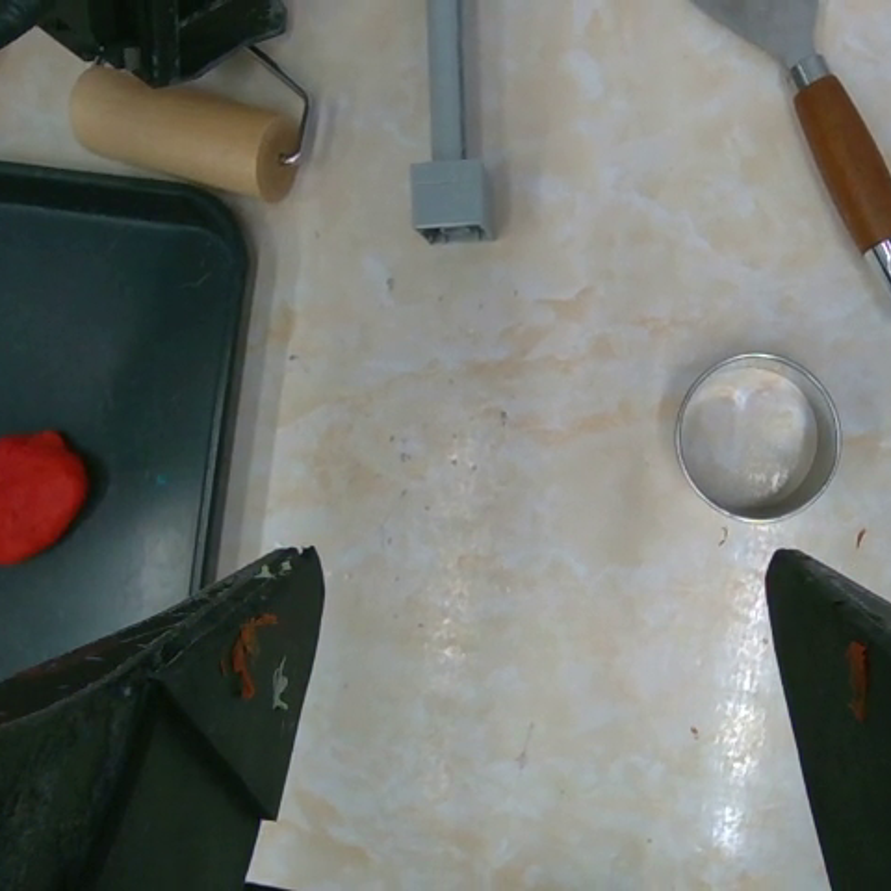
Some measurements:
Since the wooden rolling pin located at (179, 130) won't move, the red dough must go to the right in the image to meet it.
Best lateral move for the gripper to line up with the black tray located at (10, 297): left.
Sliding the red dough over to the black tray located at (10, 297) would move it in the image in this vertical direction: up.
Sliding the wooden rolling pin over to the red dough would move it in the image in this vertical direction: down.
